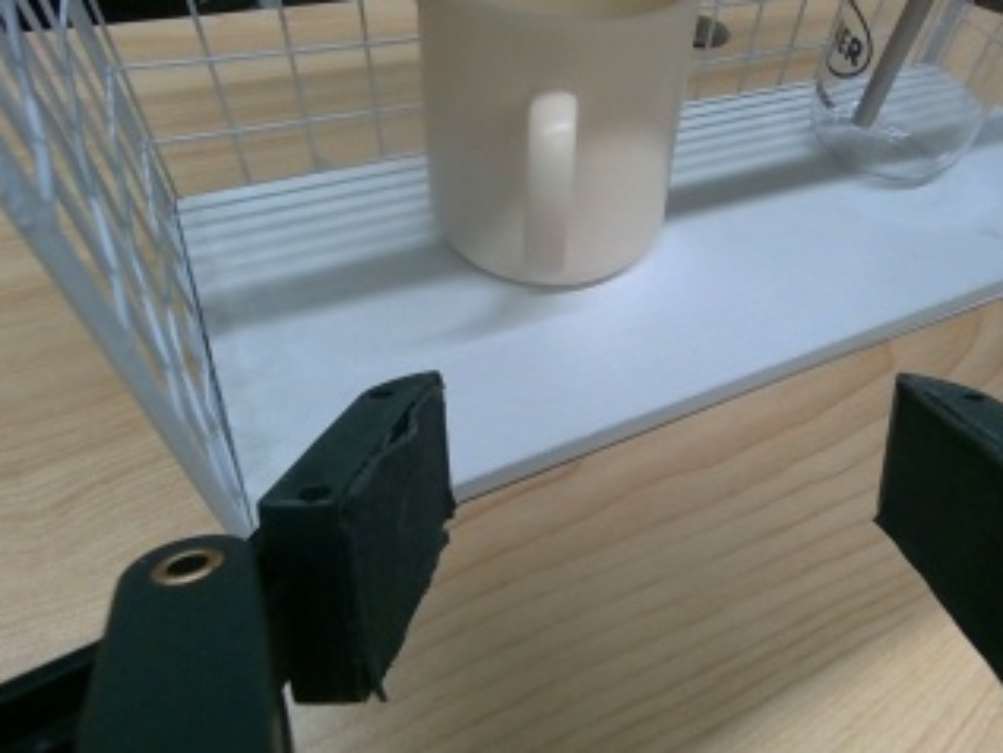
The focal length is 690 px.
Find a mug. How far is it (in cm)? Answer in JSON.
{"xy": [555, 134], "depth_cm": 16.5}
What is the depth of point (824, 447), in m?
0.23
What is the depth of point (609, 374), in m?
0.22
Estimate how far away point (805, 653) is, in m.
0.18
